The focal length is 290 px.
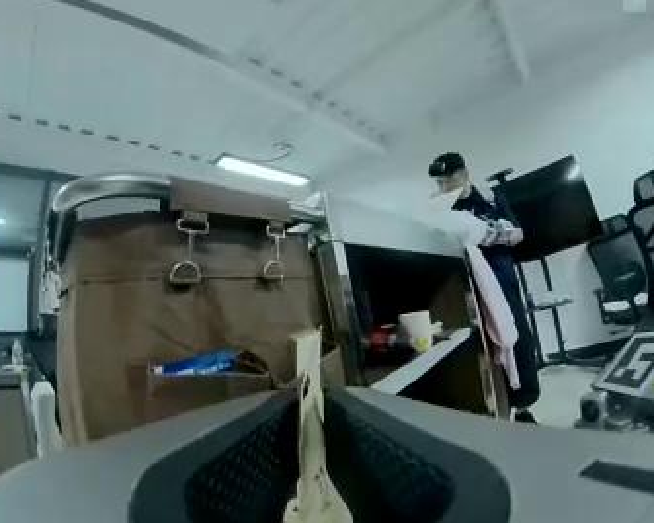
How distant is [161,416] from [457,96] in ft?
13.425

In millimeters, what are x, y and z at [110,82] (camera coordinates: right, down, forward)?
(-1794, -1461, 1829)

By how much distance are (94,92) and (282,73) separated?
1744 millimetres

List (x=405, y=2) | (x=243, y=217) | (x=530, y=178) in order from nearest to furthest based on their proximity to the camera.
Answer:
1. (x=243, y=217)
2. (x=405, y=2)
3. (x=530, y=178)

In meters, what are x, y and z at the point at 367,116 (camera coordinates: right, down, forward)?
(0.524, -1.812, 3.397)

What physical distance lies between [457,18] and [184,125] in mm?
2871

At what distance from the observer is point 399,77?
2791 millimetres

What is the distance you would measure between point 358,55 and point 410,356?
2831 mm

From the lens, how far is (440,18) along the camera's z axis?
2.055 m

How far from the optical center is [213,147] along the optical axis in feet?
10.302

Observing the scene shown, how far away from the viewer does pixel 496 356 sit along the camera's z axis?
1108mm

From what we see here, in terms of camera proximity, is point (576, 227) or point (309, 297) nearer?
point (309, 297)

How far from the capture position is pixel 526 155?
2.881 m

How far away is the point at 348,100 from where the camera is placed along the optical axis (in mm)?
3075

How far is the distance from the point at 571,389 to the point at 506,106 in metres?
3.168

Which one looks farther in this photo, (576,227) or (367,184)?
(367,184)

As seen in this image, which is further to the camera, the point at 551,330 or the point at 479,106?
the point at 479,106

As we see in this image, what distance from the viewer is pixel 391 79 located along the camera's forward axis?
110.33 inches

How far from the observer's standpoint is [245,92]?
8.000 feet

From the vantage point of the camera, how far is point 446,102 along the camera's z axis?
10.744 ft

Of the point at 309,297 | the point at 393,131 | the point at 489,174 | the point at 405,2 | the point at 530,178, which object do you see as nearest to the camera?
the point at 309,297

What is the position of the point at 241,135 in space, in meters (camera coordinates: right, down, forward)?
(-0.973, -1.428, 3.073)

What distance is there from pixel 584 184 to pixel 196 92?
12.365 ft
